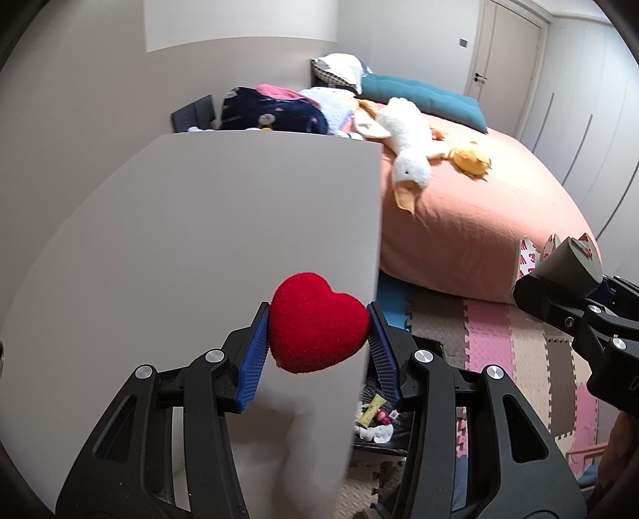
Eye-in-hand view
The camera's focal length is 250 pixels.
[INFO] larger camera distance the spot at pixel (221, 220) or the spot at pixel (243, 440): The spot at pixel (221, 220).
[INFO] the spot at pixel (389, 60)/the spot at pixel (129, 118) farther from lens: The spot at pixel (389, 60).
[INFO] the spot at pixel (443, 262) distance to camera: 89.2cm.
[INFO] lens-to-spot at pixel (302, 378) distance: 15.0cm.
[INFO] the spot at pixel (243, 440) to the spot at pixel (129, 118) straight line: 56.6cm.
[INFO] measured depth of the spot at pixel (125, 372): 13.1cm.
